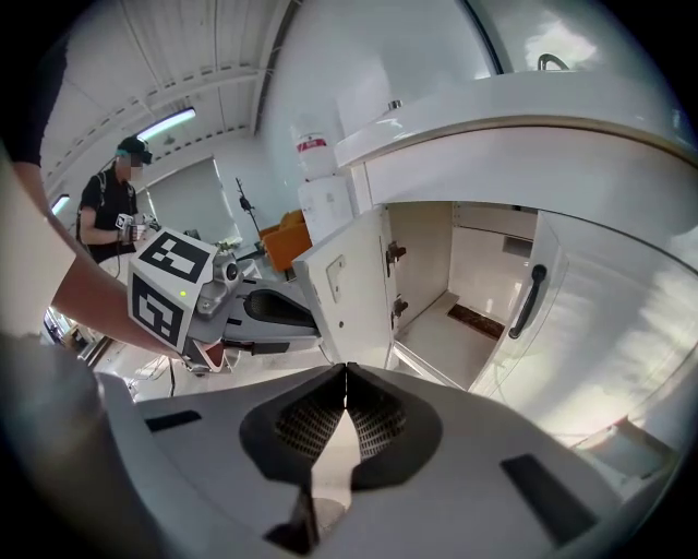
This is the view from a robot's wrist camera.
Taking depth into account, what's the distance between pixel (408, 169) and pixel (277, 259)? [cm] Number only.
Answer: 158.1
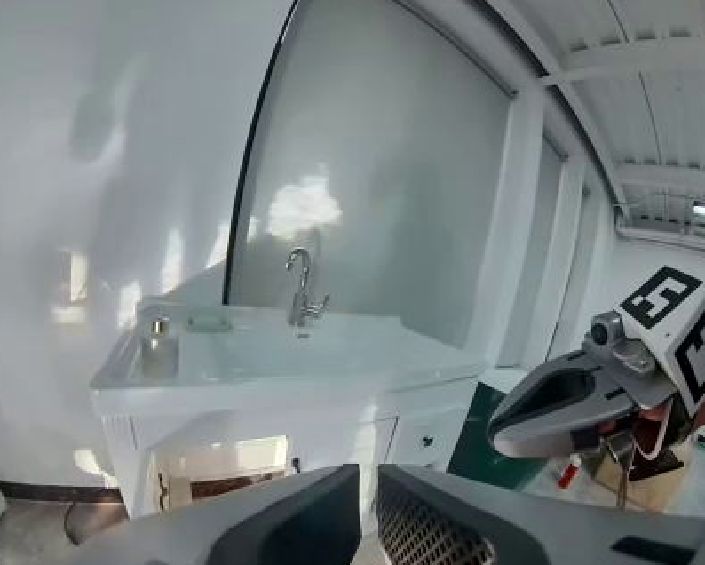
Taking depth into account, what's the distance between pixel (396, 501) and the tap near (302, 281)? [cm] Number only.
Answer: 84.8
